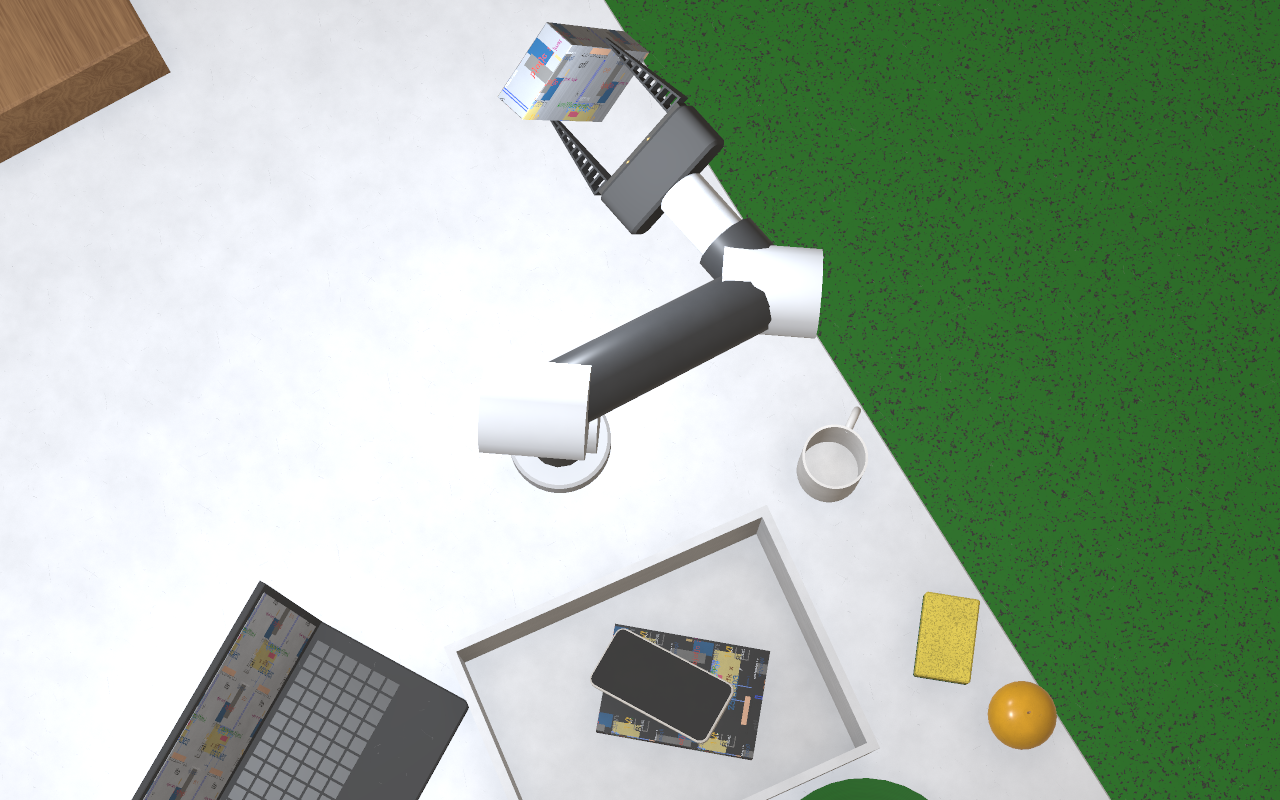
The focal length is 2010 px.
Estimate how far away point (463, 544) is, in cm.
240.1
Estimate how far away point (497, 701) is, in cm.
235.5
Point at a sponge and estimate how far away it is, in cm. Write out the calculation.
Location: (946, 638)
Edge pixels: (941, 680), (952, 595)
Span in pixels = √((952 - 941)² + (680 - 595)²) = 86 px
Real span ≈ 10.1 cm
Depth = focal length · real span / span in pixels = 2010 · 10.1 / 86 = 236.1 cm
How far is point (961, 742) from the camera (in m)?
2.348
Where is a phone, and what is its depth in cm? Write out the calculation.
Location: (662, 685)
Edge pixels: (603, 653), (720, 717)
Span in pixels = √((720 - 603)² + (717 - 653)²) = 133 px
Real span ≈ 15.8 cm
Depth = focal length · real span / span in pixels = 2010 · 15.8 / 133 = 238.8 cm
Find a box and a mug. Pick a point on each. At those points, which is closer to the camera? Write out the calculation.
Box: at (570, 74), depth ≈ 209.7 cm
Mug: at (833, 461), depth ≈ 242.2 cm
Compare the depths: 209.7 < 242.2
Closer to the camera: box
